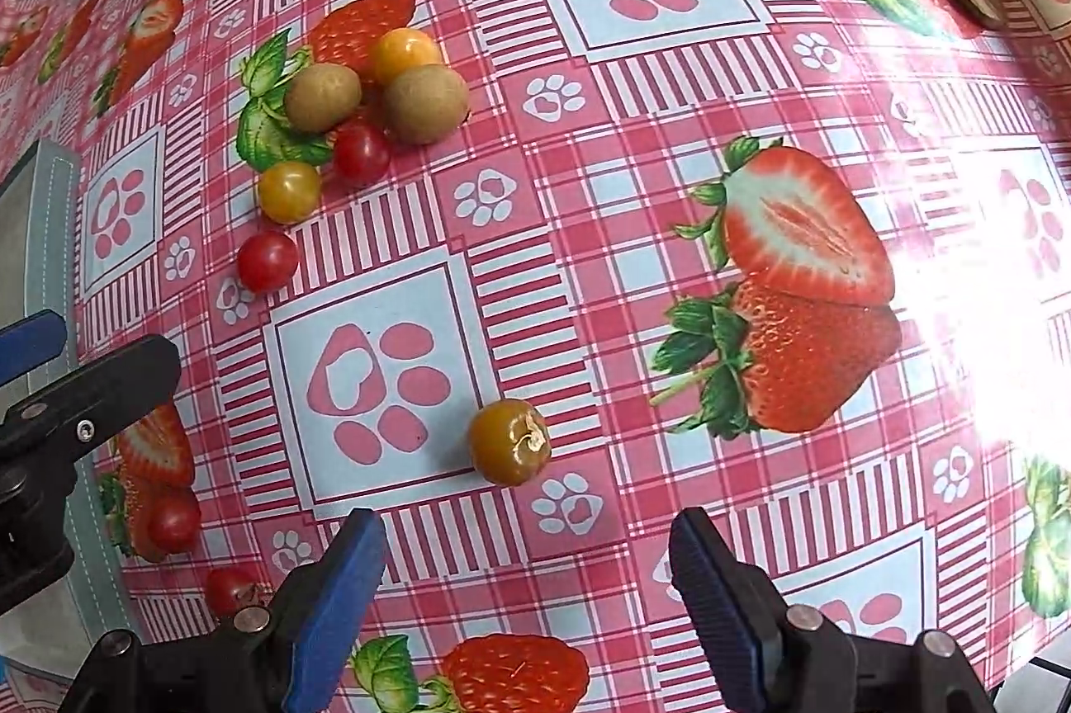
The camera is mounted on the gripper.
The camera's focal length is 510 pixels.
Query: Which way, left or right, should the view swing so the shot moves off the brownish tomato at <508, 433> and onto the yellow tomato at <288, 191>?
[1] left
[2] right
Result: 1
Query: Starting at the yellow tomato at <288, 191> and applying the offset to the brownish tomato at <508, 433> twice, on which side of the brownish tomato at <508, 433> do you land, right or left?
[1] left
[2] right
Result: 2
Query: If your eyes travel up the frame, which of the brownish tomato at <508, 433> or the yellow tomato at <288, 191> is the final one they meet?
[1] the brownish tomato
[2] the yellow tomato
Result: 2
